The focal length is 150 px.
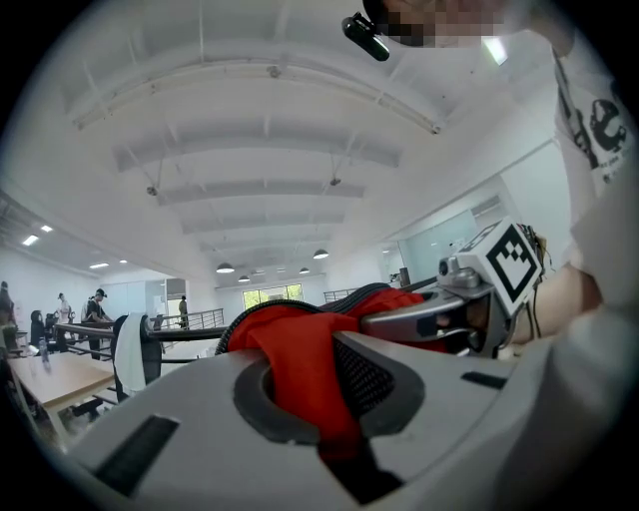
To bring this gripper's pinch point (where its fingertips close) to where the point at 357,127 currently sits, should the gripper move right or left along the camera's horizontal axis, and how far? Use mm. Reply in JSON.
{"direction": "right", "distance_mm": 659}

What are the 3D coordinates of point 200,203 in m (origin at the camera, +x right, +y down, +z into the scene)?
(-3.120, -1.348, 3.210)

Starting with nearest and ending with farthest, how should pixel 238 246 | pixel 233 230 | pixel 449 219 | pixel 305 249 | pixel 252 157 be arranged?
1. pixel 252 157
2. pixel 449 219
3. pixel 233 230
4. pixel 238 246
5. pixel 305 249

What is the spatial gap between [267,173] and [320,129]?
60.22 inches

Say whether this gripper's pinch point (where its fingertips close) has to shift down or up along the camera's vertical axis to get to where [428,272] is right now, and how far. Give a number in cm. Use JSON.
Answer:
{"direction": "down", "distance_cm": 57.2}

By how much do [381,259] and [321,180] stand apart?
293.3 cm

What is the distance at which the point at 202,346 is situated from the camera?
417.3 cm

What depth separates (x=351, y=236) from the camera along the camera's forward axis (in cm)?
537.0

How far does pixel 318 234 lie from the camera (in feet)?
20.47

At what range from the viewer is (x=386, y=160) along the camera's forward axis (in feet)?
9.52

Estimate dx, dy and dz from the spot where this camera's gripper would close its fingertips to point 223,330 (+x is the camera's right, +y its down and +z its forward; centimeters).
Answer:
(-71.2, 50.3, 80.8)

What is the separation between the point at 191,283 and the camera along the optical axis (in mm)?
4464

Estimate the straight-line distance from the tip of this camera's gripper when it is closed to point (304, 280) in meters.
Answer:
7.51

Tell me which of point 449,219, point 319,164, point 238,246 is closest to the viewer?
point 319,164

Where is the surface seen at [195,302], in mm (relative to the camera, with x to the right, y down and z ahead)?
(-4746, 1845, 4629)

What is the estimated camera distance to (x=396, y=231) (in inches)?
135.99

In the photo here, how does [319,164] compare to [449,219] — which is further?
[449,219]

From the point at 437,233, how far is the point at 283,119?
5.04m

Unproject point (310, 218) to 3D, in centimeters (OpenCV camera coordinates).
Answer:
(-33.9, -125.7, 506.3)

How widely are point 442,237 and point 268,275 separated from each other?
23.691 ft

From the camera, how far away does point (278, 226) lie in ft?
15.87

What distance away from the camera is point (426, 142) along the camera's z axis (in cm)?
219.9

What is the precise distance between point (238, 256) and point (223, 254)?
71.9cm

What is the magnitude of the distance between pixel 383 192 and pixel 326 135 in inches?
83.97

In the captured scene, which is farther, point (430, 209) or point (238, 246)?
point (238, 246)

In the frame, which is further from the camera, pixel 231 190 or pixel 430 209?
pixel 231 190

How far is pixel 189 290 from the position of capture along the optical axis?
429.9cm
